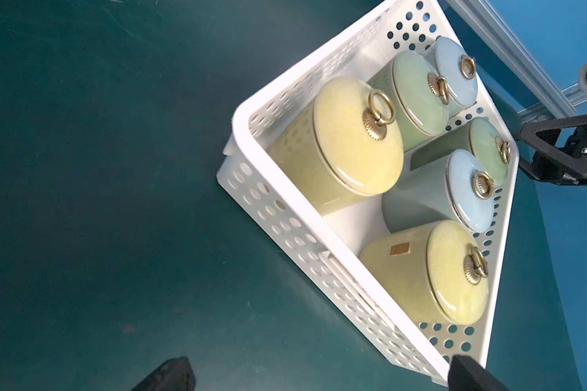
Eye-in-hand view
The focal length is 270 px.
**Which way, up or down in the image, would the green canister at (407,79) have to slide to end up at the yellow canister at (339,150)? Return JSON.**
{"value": "down"}

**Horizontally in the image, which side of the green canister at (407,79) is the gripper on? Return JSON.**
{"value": "left"}

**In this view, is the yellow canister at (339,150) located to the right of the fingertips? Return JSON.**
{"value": true}

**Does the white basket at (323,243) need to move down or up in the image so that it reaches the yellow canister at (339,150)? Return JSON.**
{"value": "up"}

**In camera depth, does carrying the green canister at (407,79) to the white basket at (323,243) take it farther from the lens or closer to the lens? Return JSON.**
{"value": "closer"}

